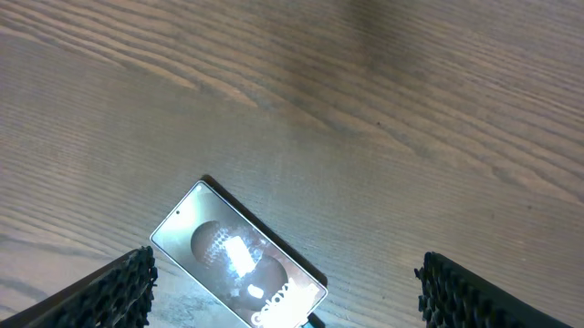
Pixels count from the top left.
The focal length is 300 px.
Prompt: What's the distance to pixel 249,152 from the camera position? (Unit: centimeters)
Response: around 28.7 centimeters

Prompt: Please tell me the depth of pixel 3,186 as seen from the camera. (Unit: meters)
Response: around 0.282 meters

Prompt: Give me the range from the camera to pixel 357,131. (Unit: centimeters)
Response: around 29.0 centimeters

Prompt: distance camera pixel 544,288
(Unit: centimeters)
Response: around 29.4 centimeters

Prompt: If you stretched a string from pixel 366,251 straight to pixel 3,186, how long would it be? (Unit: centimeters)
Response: around 35.6 centimeters

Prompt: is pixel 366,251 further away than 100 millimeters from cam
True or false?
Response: true

